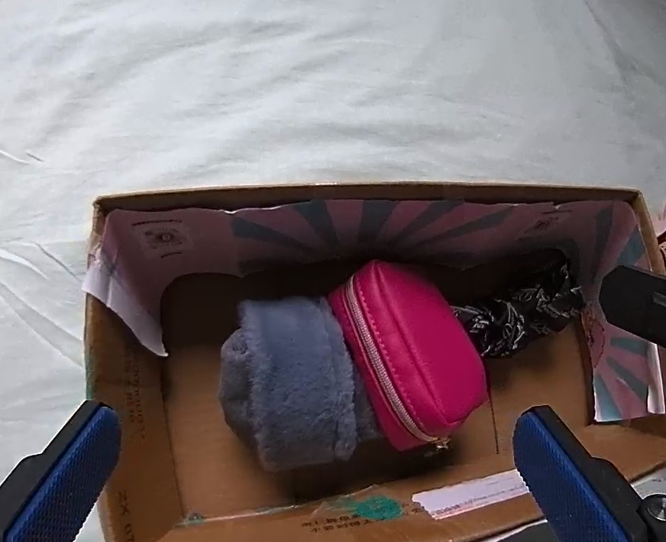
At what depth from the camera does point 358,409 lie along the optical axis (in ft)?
0.76

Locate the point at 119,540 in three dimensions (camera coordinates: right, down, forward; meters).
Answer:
(-0.089, 0.113, 0.159)

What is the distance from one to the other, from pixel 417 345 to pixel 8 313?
0.858 ft

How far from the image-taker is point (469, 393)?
228 millimetres

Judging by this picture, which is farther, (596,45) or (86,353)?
(596,45)

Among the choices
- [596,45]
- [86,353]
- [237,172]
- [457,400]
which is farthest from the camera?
[596,45]

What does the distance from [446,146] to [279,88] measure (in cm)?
13.3

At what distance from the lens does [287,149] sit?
0.32 m

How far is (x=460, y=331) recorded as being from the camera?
247mm

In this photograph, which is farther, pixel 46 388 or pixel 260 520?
pixel 46 388

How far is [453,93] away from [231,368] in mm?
281

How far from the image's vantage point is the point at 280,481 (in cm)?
26.0

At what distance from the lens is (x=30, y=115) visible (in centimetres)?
30.1

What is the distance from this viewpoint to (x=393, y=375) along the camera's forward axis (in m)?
0.22

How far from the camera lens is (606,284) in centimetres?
12.7

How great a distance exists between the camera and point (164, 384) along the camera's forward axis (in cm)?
26.3

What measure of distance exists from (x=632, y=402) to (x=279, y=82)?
1.111 ft

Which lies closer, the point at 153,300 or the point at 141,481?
the point at 141,481

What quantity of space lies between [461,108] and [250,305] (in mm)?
240

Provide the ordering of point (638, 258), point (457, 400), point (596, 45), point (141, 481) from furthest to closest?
point (596, 45), point (638, 258), point (457, 400), point (141, 481)

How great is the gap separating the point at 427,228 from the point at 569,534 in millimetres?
197

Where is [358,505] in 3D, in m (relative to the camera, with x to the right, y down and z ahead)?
(0.014, 0.124, 0.228)

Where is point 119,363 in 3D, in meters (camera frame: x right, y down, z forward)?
(-0.100, 0.043, 0.203)
